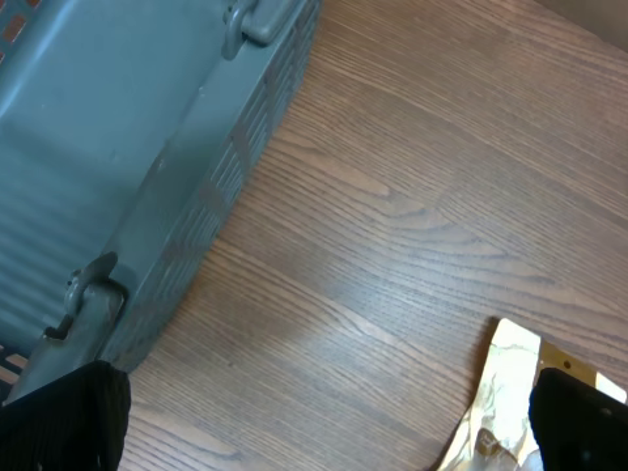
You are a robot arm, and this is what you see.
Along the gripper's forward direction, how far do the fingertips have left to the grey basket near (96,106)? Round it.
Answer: approx. 34 cm
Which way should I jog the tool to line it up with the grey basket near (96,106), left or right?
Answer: left
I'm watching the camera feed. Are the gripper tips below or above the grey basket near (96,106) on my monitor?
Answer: below
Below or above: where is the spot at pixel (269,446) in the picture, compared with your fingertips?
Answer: below
